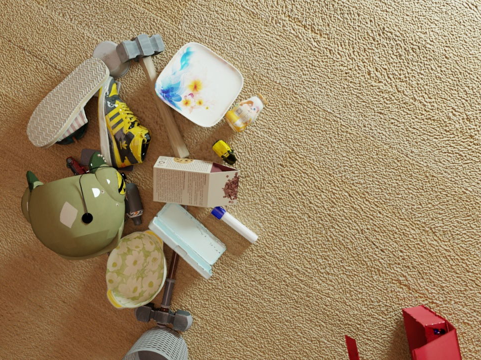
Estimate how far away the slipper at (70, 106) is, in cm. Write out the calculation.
Edges: (100, 59), (31, 142)
Actual span across the line of sight: about 26.7 cm
Apparent span = sqrt((100 - 31)^2 + (142 - 59)^2) = 108 px
Focal length: about 460 px
Depth = focal length * actual span / apparent span = 460 * 26.7 / 108 = 113.7 cm
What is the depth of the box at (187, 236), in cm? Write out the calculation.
Edges: (159, 211), (216, 261)
Actual span across the line of sight: about 19.0 cm
Apparent span = sqrt((216 - 159)^2 + (261 - 211)^2) = 76 px
Depth = focal length * actual span / apparent span = 460 * 19.0 / 76 = 115.0 cm
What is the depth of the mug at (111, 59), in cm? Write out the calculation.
Edges: (98, 44), (126, 73)
Actual span across the line of sight: about 10.3 cm
Apparent span = sqrt((126 - 98)^2 + (73 - 44)^2) = 40 px
Depth = focal length * actual span / apparent span = 460 * 10.3 / 40 = 118.5 cm
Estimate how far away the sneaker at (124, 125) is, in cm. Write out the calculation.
Edges: (111, 76), (118, 167)
Actual span across the line of sight: about 23.3 cm
Apparent span = sqrt((118 - 111)^2 + (167 - 76)^2) = 91 px
Depth = focal length * actual span / apparent span = 460 * 23.3 / 91 = 117.8 cm
